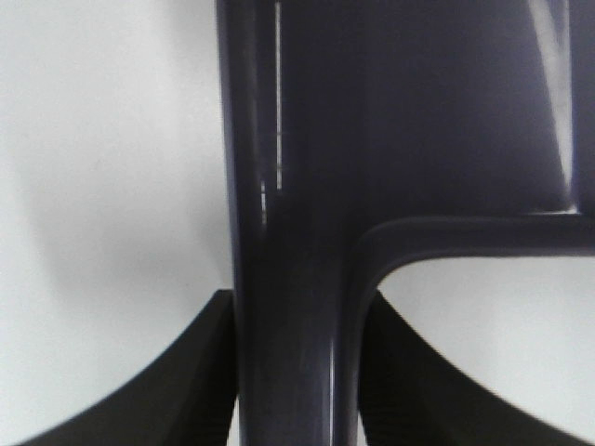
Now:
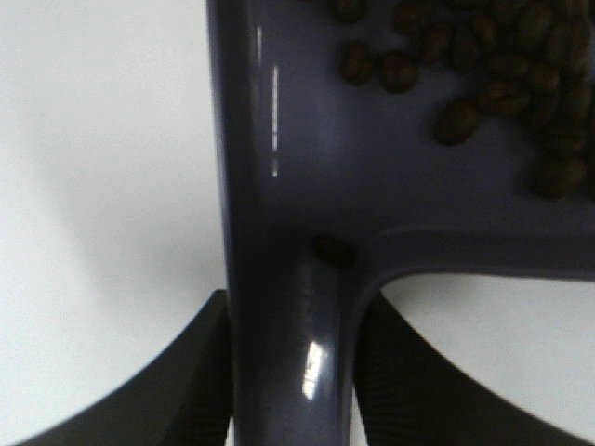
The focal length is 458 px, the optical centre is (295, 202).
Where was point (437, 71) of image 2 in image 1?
out of view
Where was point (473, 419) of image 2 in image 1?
on the gripper
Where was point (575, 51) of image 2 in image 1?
out of view
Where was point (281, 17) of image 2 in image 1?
out of view
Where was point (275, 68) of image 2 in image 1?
out of view
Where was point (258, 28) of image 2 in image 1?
out of view
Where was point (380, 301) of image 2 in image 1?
on the gripper
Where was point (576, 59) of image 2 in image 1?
out of view
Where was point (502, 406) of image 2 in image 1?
on the gripper
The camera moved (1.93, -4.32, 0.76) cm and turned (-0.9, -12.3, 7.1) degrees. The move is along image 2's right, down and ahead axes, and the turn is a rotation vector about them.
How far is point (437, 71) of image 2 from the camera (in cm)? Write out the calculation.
In image 1: out of view, so can't triangulate
Estimated depth ≈ 12.3 cm
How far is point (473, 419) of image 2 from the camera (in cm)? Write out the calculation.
In image 1: it moves with the camera, so can't triangulate
Estimated depth ≈ 6.6 cm
